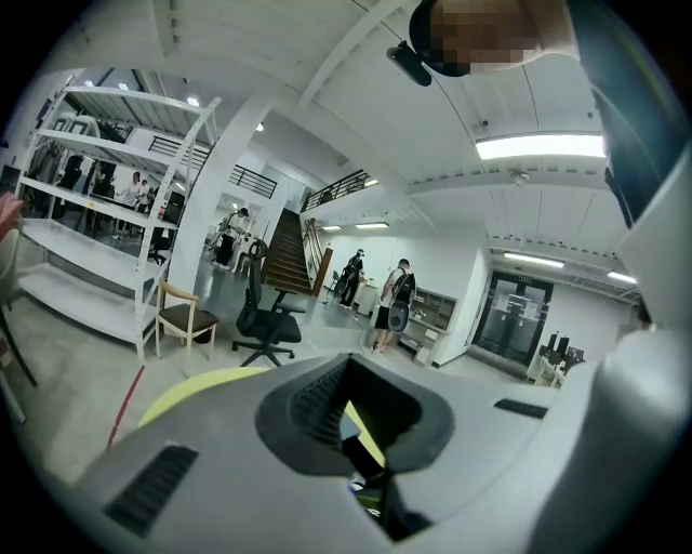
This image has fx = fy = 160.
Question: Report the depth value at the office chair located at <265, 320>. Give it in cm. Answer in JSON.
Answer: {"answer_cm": 131.7}

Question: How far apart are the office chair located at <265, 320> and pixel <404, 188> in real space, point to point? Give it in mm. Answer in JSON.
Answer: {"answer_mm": 2653}

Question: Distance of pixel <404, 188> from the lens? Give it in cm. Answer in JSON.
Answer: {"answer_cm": 235.8}

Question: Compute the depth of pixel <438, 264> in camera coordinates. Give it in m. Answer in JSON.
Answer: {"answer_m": 2.919}

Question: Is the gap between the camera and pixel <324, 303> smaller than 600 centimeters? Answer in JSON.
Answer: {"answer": true}

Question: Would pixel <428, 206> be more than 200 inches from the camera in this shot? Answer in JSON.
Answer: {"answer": false}

